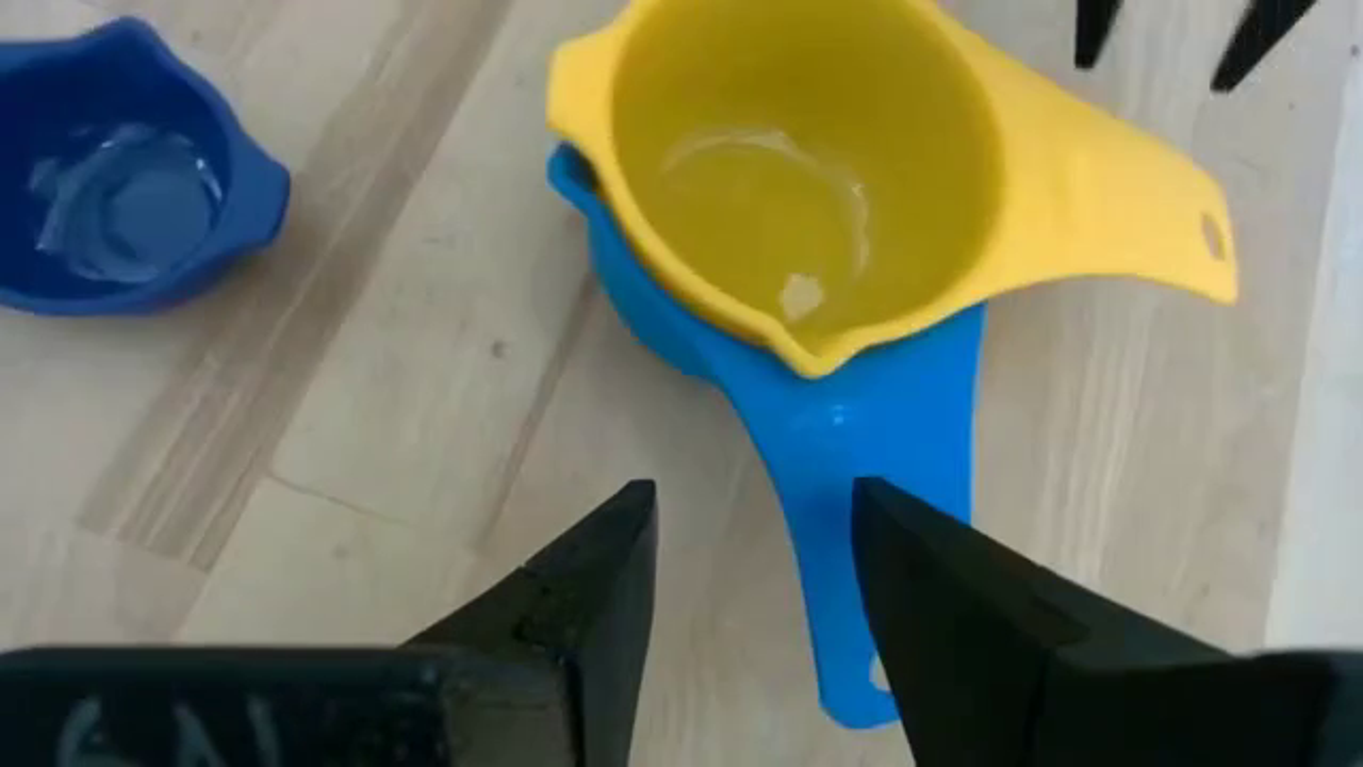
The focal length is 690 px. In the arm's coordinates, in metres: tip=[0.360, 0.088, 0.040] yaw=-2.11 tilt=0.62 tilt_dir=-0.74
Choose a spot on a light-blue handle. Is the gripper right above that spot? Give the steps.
Light-blue handle: pixel (874, 422)
Where the gripper would land: (706, 522)
Error right in the image ≈ 0.020 m
Error up in the image ≈ 0.013 m
Image right, in the arm's axes = (cos(yaw), sin(yaw)) = (cos(-2.11), sin(-2.11)) = (-0.513, -0.858)
Image up, in the arm's axes = (-sin(yaw), cos(yaw)) = (0.858, -0.513)
Move = error right × image right + error up × image up = 0.020 × (-0.513, -0.858) + 0.013 × (0.858, -0.513) = (0.001, -0.024) m
Goal = tip + move = (0.360, 0.088) + (0.001, -0.024) = (0.361, 0.064) m
Distance to move = √(0.001² + (-0.024)²) = 0.024 m
Lined up (within 0.02 m)? 0.024 ≥ 0.02, so no
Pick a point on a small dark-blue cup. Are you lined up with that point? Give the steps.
Small dark-blue cup: pixel (143, 190)
Where the gripper would land: (706, 522)
Error right in the image ≈ -0.117 m
Error up in the image ≈ 0.063 m
Image right, in the arm's axes = (cos(yaw), sin(yaw)) = (cos(-2.11), sin(-2.11)) = (-0.513, -0.858)
Image up, in the arm's axes = (-sin(yaw), cos(yaw)) = (0.858, -0.513)
Move = error right × image right + error up × image up = -0.117 × (-0.513, -0.858) + 0.063 × (0.858, -0.513) = (0.114, 0.068) m
Goal = tip + move = (0.360, 0.088) + (0.114, 0.068) = (0.474, 0.156) m
Distance to move = √(0.114² + 0.068²) = 0.133 m
Lined up (within 0.02 m)? 0.133 ≥ 0.02, so no
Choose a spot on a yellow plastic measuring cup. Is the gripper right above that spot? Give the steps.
Yellow plastic measuring cup: pixel (859, 177)
Where the gripper would land: (706, 522)
Error right in the image ≈ 0.032 m
Error up in the image ≈ 0.075 m
Image right, in the arm's axes = (cos(yaw), sin(yaw)) = (cos(-2.11), sin(-2.11)) = (-0.513, -0.858)
Image up, in the arm's axes = (-sin(yaw), cos(yaw)) = (0.858, -0.513)
Move = error right × image right + error up × image up = 0.032 × (-0.513, -0.858) + 0.075 × (0.858, -0.513) = (0.048, -0.066) m
Goal = tip + move = (0.360, 0.088) + (0.048, -0.066) = (0.408, 0.022) m
Distance to move = √(0.048² + (-0.066)²) = 0.082 m
Lined up (within 0.02 m)? 0.082 ≥ 0.02, so no
